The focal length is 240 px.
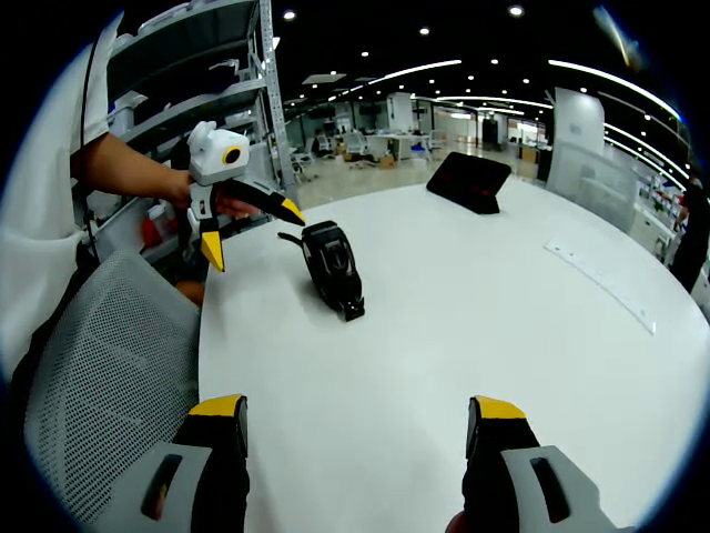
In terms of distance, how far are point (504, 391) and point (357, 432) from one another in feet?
0.434

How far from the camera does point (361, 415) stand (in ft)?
0.554

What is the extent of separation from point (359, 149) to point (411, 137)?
3.530 ft

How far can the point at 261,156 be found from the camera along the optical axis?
40.84 inches

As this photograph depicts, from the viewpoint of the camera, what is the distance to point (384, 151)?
386.2 cm

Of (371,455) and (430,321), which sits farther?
(430,321)

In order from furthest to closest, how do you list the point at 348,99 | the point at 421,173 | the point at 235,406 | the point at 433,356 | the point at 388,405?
the point at 348,99 > the point at 421,173 > the point at 433,356 > the point at 388,405 > the point at 235,406

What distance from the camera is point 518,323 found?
0.219 metres

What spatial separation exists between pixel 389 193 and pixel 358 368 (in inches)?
19.46

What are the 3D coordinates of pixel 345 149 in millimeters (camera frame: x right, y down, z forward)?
(-277, -2834, 4455)

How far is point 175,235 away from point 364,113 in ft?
18.619

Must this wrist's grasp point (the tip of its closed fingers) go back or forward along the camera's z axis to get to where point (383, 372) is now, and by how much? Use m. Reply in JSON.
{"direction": "forward", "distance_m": 0.075}

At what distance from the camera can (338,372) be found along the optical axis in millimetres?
204

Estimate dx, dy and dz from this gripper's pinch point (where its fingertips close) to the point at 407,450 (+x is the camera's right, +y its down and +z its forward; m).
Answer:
(0.033, 0.065, 0.016)

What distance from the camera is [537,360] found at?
178 millimetres

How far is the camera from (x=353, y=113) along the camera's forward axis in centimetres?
464.5

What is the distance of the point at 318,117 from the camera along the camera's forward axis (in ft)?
15.313

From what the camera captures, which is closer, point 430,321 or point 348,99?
point 430,321

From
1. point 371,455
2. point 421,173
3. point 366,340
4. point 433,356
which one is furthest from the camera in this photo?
point 421,173

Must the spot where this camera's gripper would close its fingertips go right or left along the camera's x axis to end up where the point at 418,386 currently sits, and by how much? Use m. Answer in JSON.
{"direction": "right", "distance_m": 0.048}

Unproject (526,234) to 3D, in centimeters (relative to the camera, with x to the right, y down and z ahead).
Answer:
(32.8, -9.2, 36.8)

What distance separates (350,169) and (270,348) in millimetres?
4245

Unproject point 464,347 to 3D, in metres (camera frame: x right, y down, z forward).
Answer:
(0.104, 0.064, 0.209)

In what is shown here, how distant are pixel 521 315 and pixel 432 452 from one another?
18.6 centimetres

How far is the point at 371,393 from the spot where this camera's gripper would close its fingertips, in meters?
0.068

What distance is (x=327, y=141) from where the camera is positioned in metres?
4.722

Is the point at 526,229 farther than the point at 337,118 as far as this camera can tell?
No
